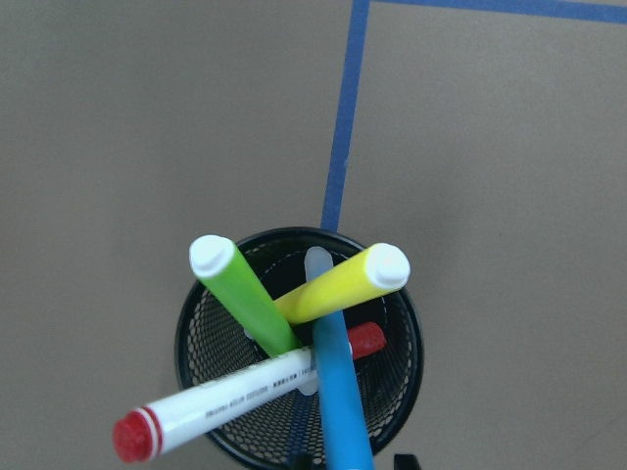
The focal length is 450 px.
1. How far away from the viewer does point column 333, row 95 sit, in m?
0.263 m.
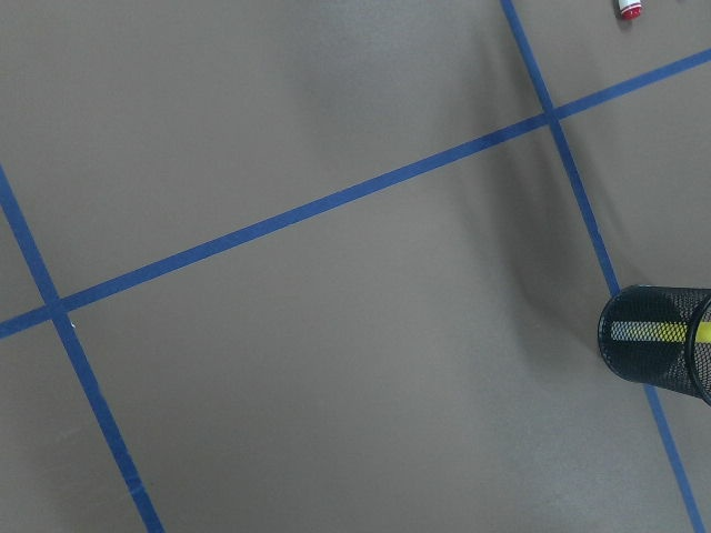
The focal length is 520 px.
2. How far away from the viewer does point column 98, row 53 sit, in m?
0.355 m.
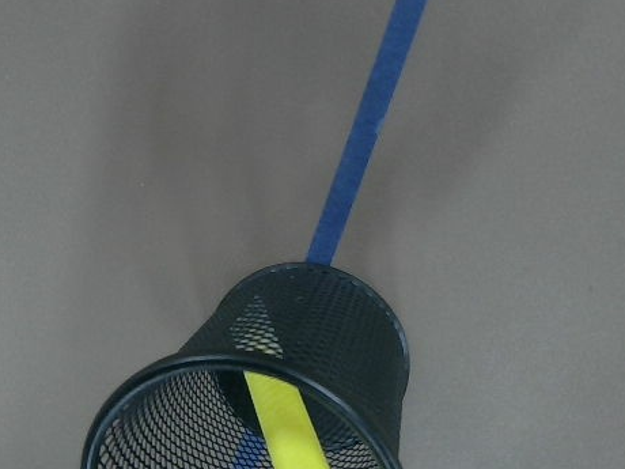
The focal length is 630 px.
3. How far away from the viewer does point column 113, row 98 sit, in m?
0.243 m.
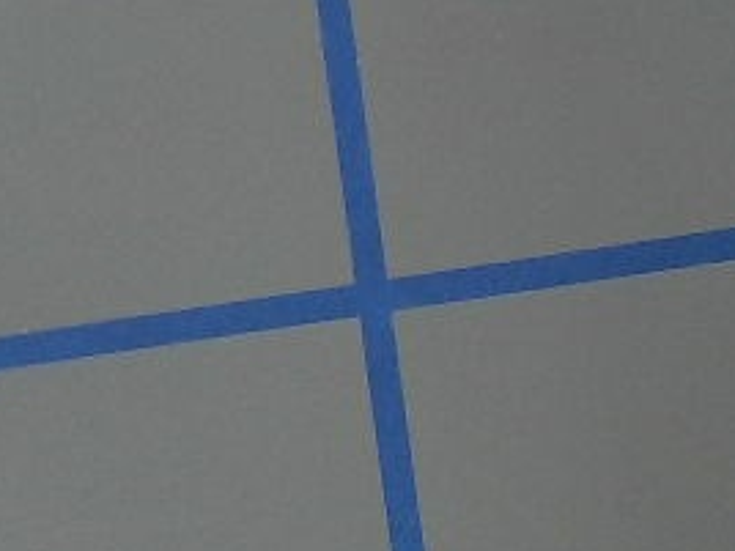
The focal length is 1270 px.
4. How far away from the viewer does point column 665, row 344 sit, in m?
0.392 m.
